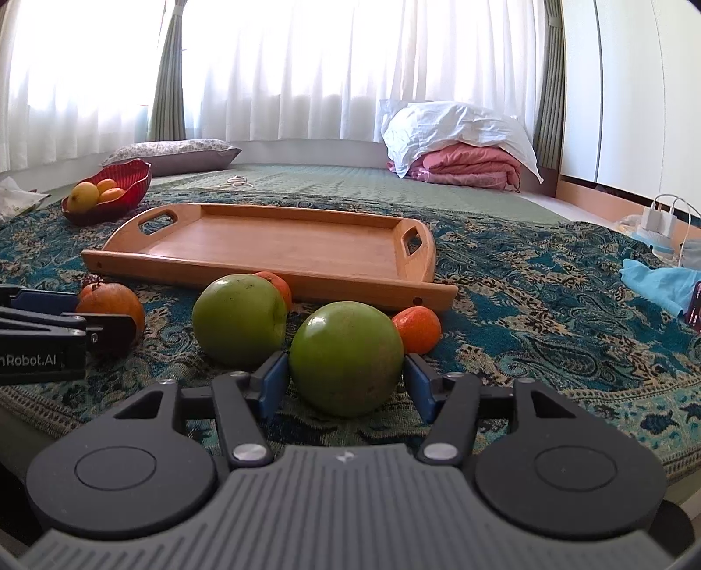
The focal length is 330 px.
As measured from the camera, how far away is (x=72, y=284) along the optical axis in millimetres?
250

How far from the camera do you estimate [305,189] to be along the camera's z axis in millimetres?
862

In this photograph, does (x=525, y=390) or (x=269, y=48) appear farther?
(x=269, y=48)

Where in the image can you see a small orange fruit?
(276, 285)

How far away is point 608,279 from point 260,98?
1.847 meters

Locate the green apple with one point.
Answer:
(346,358)

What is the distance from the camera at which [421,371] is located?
0.111m

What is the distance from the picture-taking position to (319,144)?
171.8 centimetres

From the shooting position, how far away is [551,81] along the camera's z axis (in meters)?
1.316

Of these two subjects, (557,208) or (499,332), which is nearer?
(499,332)

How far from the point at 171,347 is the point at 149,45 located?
2080mm

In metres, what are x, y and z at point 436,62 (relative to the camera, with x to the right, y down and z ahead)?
(0.488, -1.196, 1.468)

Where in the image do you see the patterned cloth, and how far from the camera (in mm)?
(548, 307), 277 mm

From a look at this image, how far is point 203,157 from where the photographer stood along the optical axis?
1.332m

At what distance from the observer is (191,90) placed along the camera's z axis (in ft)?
5.179

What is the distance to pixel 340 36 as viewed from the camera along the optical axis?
56.51 inches

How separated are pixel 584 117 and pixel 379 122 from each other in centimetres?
108.6

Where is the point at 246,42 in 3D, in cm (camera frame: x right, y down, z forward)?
(-59.1, -137.8, 146.5)

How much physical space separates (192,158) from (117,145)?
510 millimetres

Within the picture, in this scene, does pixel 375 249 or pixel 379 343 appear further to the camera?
pixel 375 249
